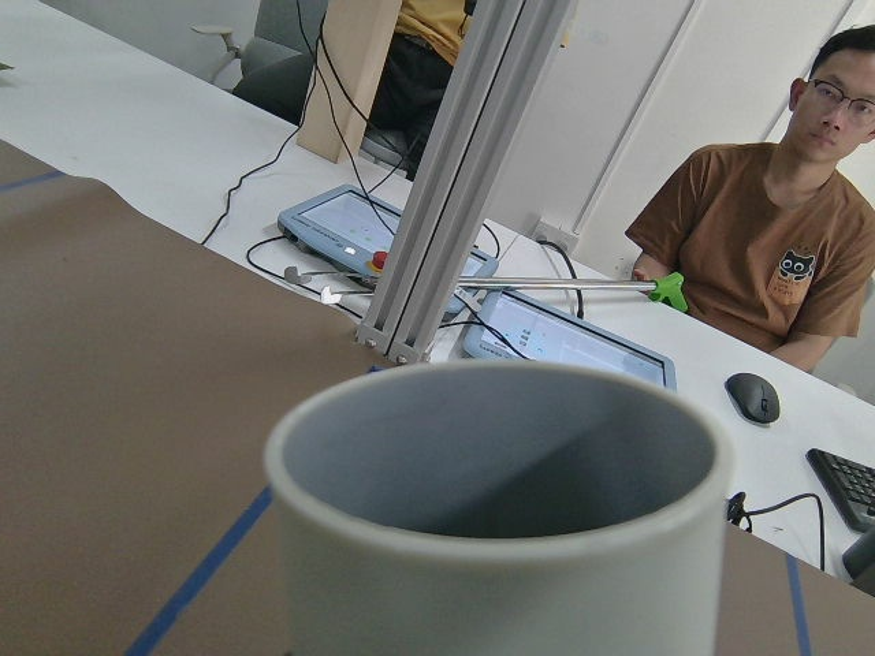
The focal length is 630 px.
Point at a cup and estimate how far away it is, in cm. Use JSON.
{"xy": [475, 509], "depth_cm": 15.9}
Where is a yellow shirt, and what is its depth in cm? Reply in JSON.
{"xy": [439, 21], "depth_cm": 144.3}
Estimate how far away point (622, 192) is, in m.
2.339
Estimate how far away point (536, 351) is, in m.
0.848
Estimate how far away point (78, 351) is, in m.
0.468
